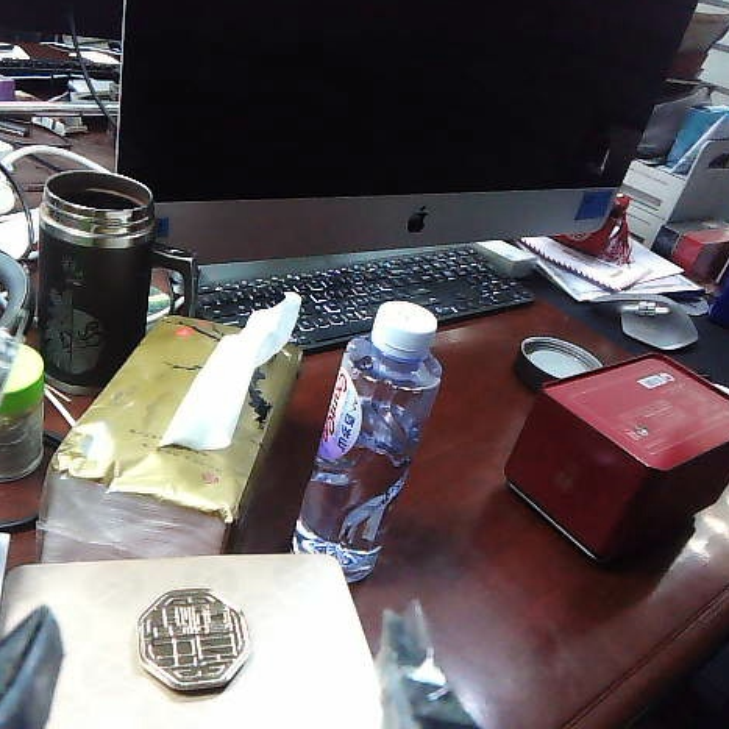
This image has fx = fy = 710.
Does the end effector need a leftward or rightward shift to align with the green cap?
Left.
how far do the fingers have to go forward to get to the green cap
About 29.0 cm.
